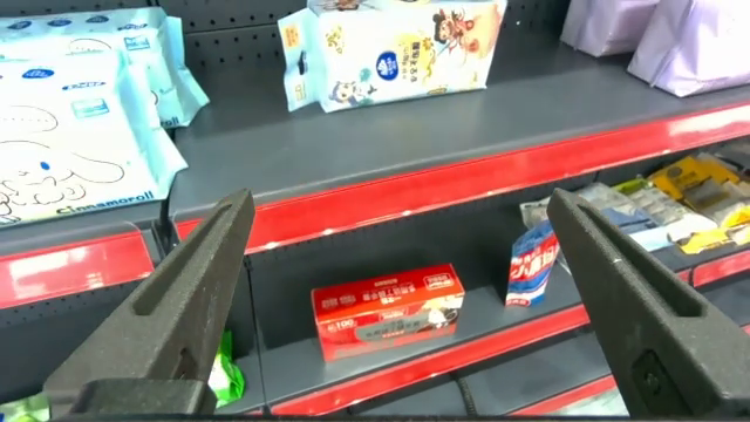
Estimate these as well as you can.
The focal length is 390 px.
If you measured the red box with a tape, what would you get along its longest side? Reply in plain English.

Maybe 0.236 m.

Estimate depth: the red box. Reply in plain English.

Depth: 0.601 m.

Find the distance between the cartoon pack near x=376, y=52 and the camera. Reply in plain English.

0.410 m or so.

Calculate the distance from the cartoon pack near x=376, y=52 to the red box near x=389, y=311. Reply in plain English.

Roughly 0.375 m in a straight line.

